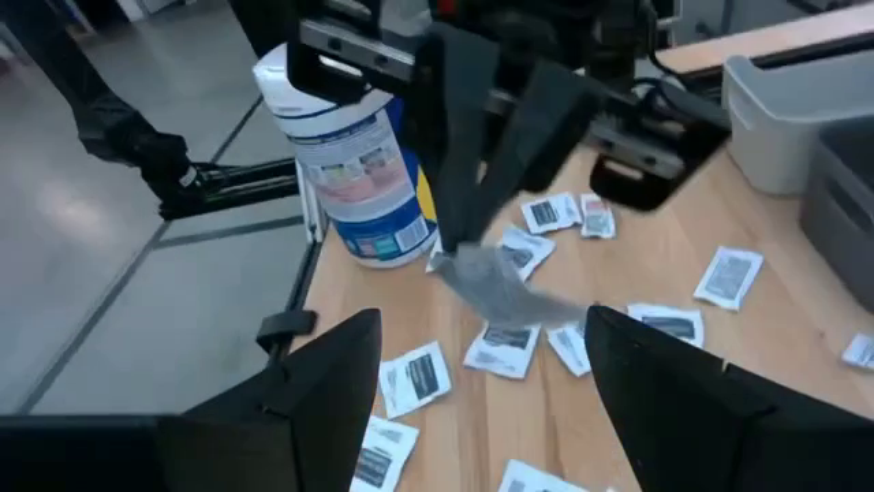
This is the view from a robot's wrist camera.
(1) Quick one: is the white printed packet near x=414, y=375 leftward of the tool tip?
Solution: yes
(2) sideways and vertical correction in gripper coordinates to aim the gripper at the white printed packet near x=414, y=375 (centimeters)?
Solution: left: 3.0 cm, down: 16.4 cm
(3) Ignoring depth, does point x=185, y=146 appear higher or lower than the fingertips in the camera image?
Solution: higher
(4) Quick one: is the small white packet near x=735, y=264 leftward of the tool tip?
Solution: no
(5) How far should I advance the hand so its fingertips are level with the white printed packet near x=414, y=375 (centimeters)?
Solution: 20.3 cm
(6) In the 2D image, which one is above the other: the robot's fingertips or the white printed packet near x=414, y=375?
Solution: the robot's fingertips
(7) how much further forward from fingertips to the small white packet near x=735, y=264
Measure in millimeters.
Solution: 236 mm
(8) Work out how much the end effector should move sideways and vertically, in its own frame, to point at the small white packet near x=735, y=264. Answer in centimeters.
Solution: right: 23.2 cm, down: 8.2 cm
